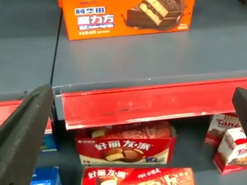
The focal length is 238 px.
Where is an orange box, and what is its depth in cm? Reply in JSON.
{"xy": [128, 1], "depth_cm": 27.8}
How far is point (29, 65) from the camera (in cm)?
26.9
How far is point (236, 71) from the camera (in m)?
0.258
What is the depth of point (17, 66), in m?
0.267
